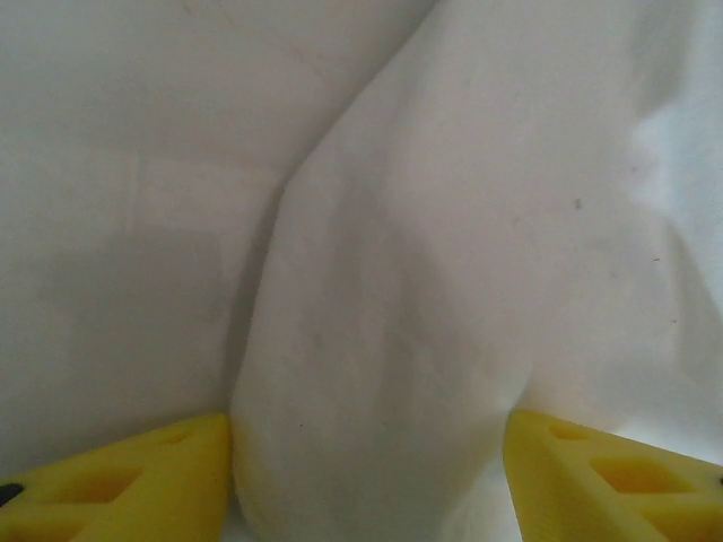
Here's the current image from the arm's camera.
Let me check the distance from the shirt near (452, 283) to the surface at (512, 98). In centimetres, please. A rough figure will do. 5
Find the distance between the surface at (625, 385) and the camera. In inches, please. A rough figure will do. 5
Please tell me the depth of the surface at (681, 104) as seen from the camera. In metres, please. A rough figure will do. 0.12
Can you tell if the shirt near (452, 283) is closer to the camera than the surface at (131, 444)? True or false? false
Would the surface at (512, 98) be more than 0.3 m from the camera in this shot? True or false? false
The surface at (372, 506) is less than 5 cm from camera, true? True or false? false
